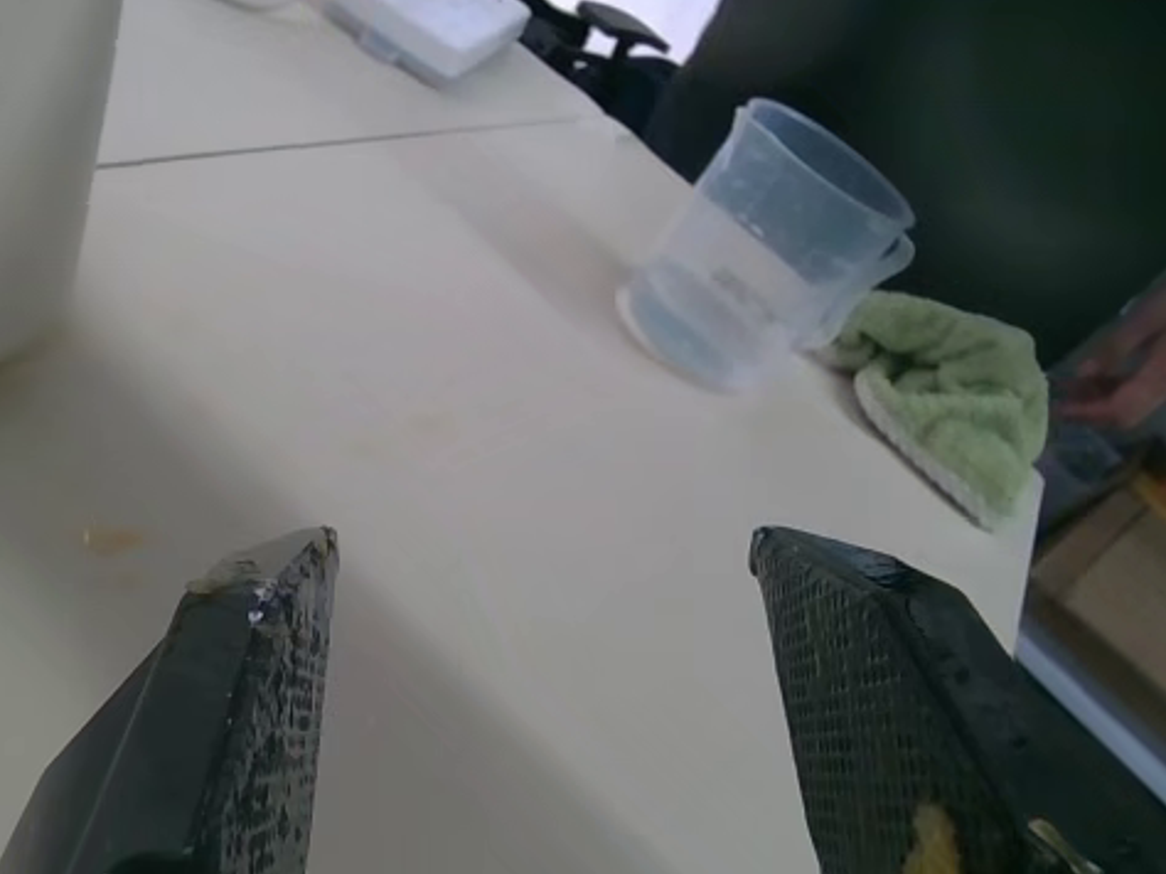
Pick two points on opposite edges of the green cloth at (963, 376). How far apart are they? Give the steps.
True size ~ 8.7 cm
Edge pixels: (899, 449), (1009, 326)
Size in pixels = sqrt((1009 - 899)**2 + (449 - 326)**2) = 165 px
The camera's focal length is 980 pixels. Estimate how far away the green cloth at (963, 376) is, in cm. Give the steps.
Depth = focal length * true size / size in pixels = 980 * 8.7 / 165 = 51.7 cm
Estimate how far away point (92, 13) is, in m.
0.197
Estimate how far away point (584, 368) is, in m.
0.417
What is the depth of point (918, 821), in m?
0.067
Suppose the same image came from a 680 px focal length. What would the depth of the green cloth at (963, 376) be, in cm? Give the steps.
Depth = focal length * true size / size in pixels = 680 * 8.7 / 165 = 35.9 cm
